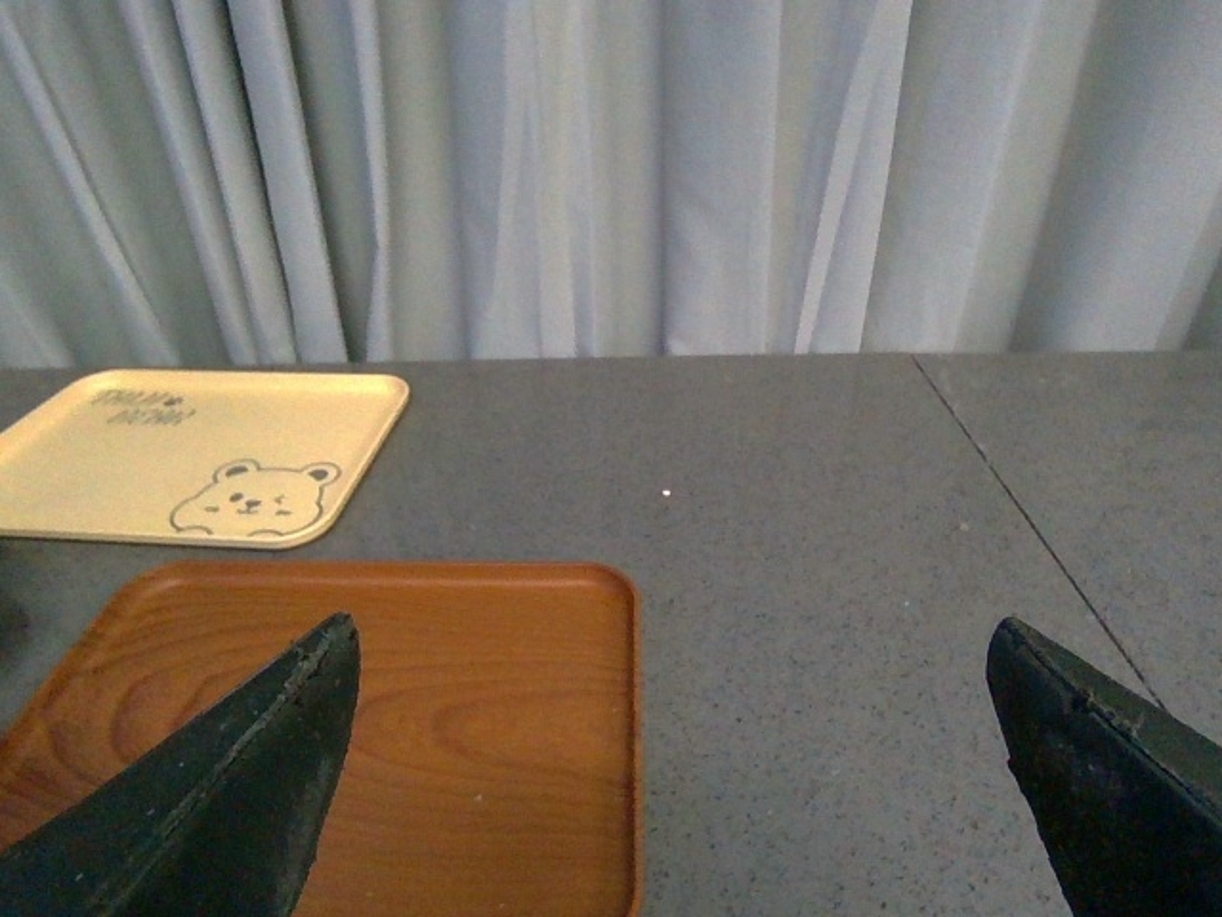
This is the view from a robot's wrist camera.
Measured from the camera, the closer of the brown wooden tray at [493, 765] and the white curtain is the brown wooden tray.
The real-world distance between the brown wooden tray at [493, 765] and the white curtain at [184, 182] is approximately fifty-four centimetres.
